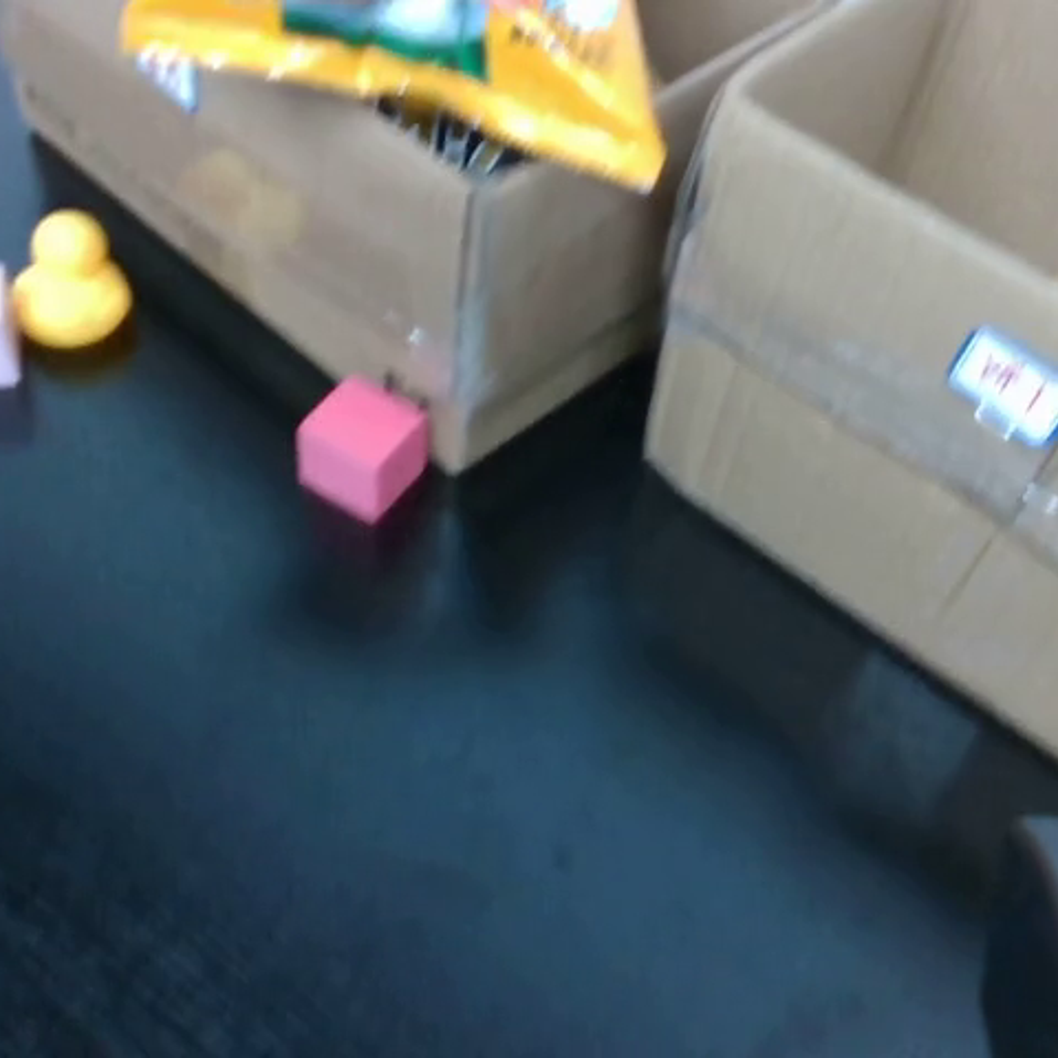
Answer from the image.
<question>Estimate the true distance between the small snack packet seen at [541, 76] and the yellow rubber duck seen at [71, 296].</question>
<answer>24.7 cm</answer>
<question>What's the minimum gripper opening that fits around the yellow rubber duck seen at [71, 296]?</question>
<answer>4.4 cm</answer>
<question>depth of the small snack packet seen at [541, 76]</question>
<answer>42.8 cm</answer>
